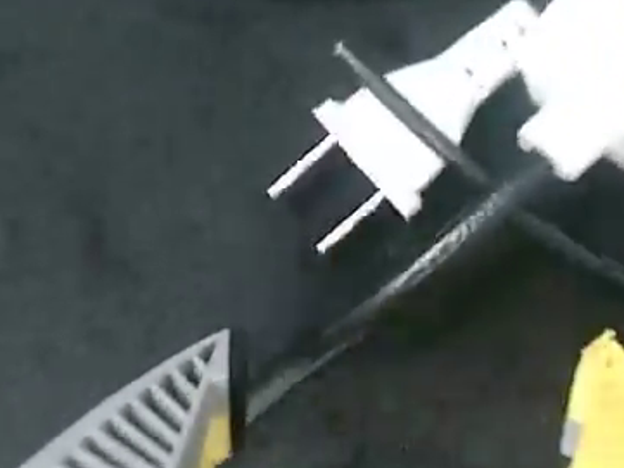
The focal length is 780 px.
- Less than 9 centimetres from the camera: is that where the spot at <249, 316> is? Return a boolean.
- False
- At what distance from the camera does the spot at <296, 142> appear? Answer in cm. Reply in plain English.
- The spot at <296, 142> is at a depth of 14.4 centimetres.
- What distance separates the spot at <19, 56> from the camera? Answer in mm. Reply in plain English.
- From the viewpoint of this photo, the spot at <19, 56> is 145 millimetres away.
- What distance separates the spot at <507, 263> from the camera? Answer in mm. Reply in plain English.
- The camera is separated from the spot at <507, 263> by 145 millimetres.
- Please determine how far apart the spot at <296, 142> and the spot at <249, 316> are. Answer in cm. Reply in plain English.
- The spot at <296, 142> and the spot at <249, 316> are 3.4 centimetres apart.
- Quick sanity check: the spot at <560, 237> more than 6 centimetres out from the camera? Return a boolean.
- True
